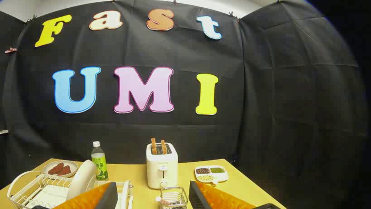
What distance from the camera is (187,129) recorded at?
91.2 cm

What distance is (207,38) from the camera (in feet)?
3.272

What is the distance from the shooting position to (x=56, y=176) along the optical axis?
321 mm

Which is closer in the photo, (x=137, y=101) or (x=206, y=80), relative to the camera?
(x=137, y=101)

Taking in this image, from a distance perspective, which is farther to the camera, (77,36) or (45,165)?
(77,36)

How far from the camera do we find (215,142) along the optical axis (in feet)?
3.232

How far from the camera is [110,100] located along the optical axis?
759mm

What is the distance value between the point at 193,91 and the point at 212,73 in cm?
20.9

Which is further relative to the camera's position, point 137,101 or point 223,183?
point 137,101

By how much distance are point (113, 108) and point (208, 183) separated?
665 mm

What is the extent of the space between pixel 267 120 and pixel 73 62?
4.337 feet

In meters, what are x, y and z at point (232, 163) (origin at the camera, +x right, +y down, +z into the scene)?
(0.393, 0.505, 1.049)

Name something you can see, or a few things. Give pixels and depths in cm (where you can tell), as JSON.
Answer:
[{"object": "green bottle", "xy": [99, 161], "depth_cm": 48.0}, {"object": "small wire basket", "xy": [174, 204]}, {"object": "toaster", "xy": [161, 165], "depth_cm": 48.6}, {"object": "white dish rack", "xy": [28, 184]}, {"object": "divided snack dish", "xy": [210, 173], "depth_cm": 62.3}, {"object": "plate", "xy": [81, 180]}]

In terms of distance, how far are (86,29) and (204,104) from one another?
98.7 centimetres

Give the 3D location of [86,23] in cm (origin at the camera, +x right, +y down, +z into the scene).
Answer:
(-62.6, -69.5, 71.1)

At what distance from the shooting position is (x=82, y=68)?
704mm

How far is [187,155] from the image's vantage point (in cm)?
91.0

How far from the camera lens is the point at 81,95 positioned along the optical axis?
69.8 cm
